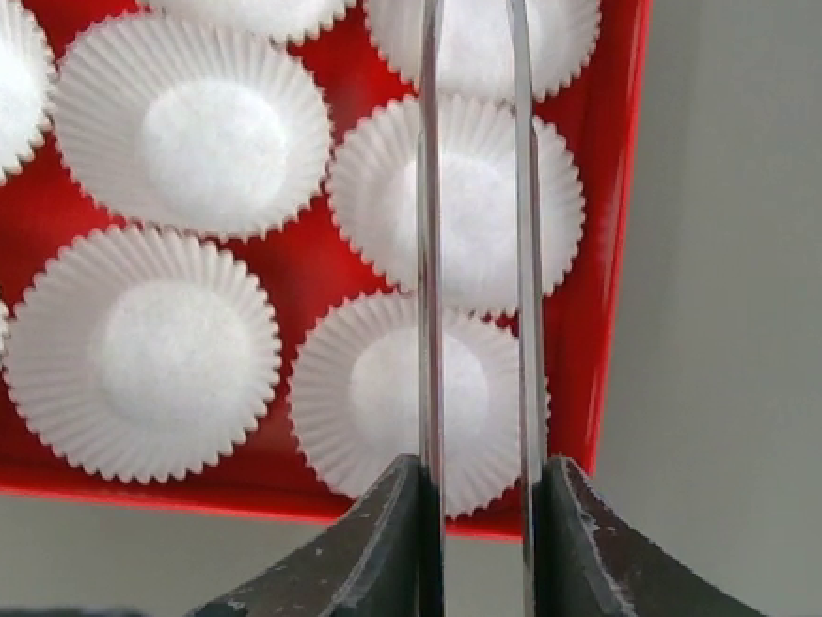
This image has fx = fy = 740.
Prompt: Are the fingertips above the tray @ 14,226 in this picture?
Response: no

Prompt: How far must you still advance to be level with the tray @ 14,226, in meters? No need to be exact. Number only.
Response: 0.10

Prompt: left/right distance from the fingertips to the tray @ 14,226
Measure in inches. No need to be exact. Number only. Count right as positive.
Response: -6

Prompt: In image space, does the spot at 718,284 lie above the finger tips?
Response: yes

